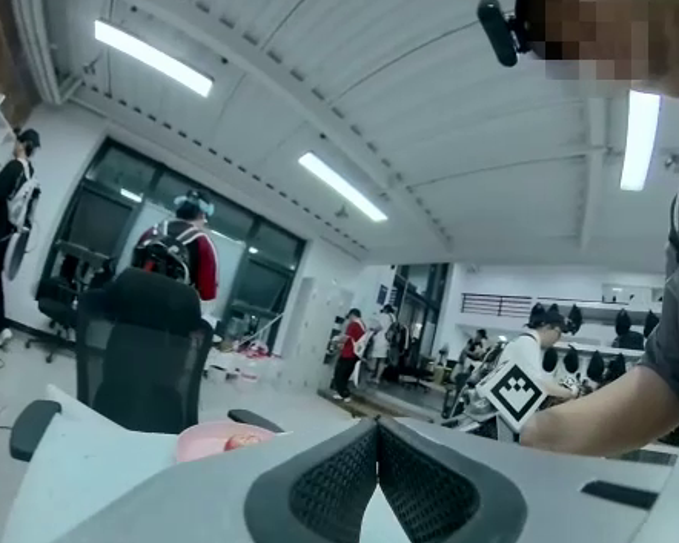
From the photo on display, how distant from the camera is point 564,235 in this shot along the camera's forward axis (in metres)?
2.22

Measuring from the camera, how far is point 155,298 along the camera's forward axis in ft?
2.36

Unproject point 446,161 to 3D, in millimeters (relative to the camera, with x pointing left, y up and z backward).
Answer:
(-1031, 1129, -2101)

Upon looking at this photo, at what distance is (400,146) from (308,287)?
2.42m

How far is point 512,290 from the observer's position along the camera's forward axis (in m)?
4.91

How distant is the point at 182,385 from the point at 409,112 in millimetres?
2336

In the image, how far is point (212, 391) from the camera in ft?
7.81

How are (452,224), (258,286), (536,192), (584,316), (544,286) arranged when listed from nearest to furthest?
(584,316)
(536,192)
(452,224)
(258,286)
(544,286)

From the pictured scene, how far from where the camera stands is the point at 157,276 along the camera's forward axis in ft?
2.47

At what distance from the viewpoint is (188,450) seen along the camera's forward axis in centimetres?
33.0

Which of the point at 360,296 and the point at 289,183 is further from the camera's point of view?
the point at 360,296

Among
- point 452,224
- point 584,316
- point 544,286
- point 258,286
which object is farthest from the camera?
point 544,286

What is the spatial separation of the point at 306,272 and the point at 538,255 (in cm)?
360.1

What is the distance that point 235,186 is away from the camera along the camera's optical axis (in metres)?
3.32

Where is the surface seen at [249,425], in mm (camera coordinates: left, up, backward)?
(226, -361, -473)

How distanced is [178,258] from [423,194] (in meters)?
2.59

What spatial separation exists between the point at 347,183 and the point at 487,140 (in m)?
1.38

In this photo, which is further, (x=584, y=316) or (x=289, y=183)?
(x=289, y=183)

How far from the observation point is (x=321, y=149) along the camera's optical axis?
2.52m

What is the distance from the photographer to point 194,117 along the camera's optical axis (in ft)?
7.79

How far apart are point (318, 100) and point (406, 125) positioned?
79.1 centimetres

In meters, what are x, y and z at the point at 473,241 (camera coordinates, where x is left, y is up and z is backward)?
(-2.049, 0.509, -3.240)

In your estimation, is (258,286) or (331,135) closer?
(331,135)
